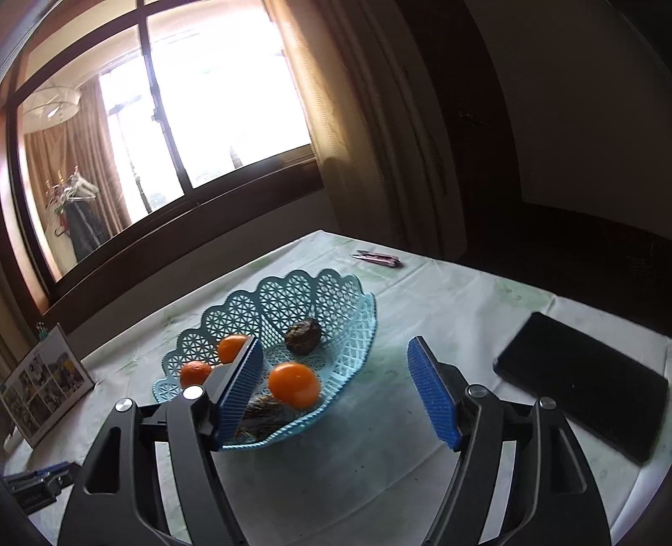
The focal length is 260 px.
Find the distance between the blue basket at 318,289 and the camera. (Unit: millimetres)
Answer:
About 277mm.
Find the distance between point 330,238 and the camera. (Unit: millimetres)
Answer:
About 528mm.
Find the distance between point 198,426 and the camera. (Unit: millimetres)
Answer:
About 60mm.
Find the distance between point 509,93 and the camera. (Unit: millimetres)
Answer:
About 1348mm.
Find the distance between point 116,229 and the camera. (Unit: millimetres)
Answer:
About 649mm.
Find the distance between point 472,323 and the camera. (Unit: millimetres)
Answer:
About 208mm.
